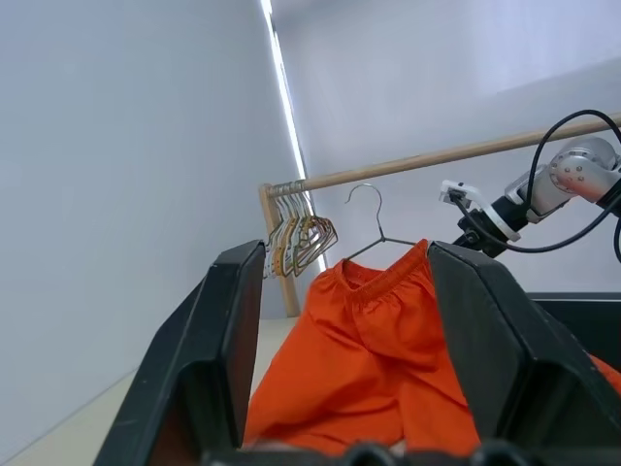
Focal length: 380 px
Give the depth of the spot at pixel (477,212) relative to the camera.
51.0 cm.
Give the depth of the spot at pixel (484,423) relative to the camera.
7.3 cm.
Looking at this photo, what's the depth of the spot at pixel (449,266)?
9.1 cm.
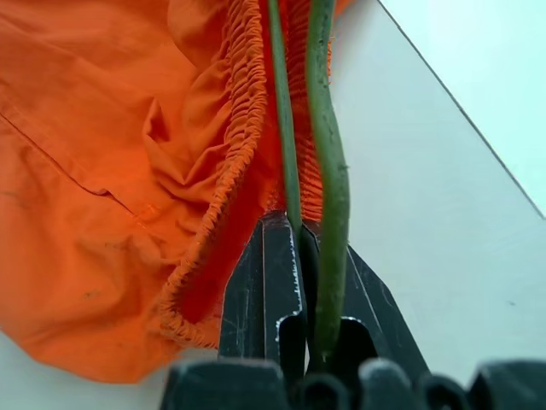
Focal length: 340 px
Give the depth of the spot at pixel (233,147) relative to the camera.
10.3 cm.
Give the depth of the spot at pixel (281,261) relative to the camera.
6.8 cm.
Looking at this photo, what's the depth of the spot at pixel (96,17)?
22.2 cm.
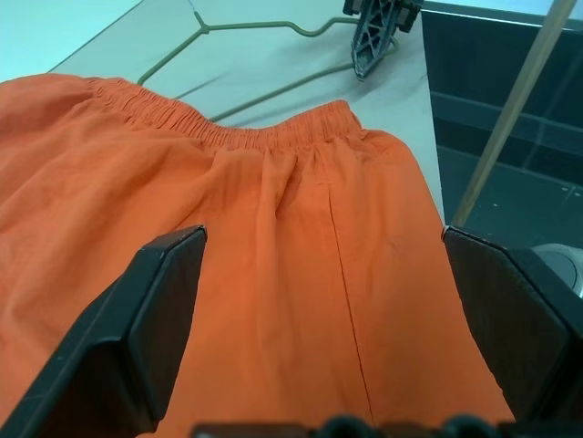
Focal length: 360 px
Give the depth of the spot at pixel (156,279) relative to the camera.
7.0 cm.
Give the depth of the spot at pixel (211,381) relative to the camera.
16.4 cm.
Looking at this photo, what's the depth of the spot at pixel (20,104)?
27.2 cm.
